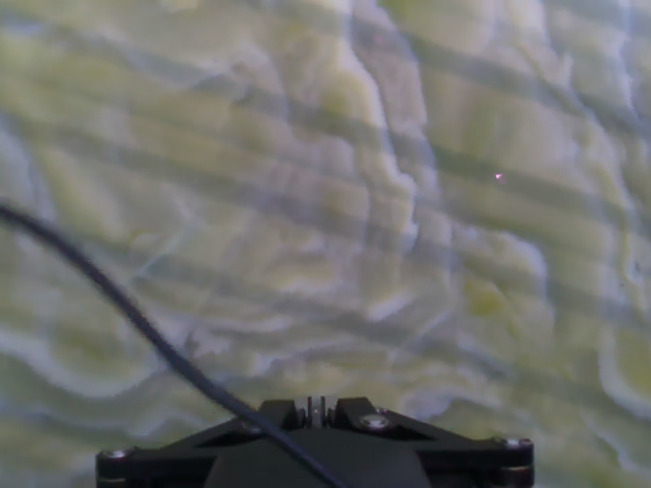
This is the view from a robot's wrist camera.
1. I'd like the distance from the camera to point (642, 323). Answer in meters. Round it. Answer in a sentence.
The distance between the lens and point (642, 323) is 0.27 m.
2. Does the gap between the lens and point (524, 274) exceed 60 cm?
no
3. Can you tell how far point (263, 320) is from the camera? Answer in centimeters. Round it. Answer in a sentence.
Along the camera's viewing axis, point (263, 320) is 26 cm out.
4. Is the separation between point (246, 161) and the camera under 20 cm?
no
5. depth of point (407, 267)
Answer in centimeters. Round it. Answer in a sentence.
The range from the camera to point (407, 267) is 27 cm.
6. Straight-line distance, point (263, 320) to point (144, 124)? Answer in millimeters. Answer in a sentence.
Point (263, 320) and point (144, 124) are 97 mm apart.
